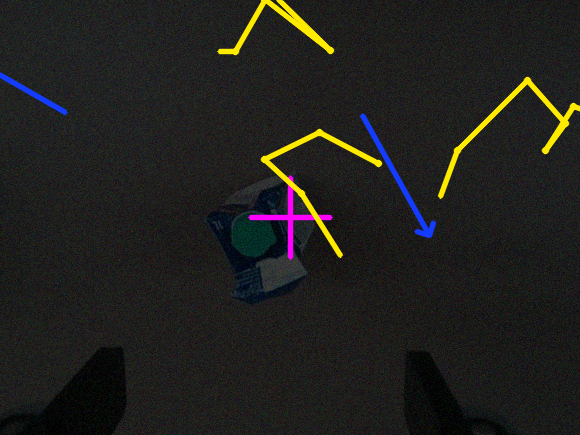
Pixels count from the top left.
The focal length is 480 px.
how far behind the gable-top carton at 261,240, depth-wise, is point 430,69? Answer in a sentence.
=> Point 430,69 is 15.9 cm farther back.
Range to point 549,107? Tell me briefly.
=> Close to 51.3 cm.
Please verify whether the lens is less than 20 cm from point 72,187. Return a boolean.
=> False
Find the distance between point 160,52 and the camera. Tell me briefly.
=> 52.8 cm.
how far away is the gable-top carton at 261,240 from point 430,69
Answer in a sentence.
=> That's roughly 29.8 cm.
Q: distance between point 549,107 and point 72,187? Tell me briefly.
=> 55.4 cm or so.
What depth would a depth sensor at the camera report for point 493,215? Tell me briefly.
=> 53.8 cm from the camera.
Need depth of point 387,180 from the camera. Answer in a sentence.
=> It's roughly 53.8 cm from the lens.
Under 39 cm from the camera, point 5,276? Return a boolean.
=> False
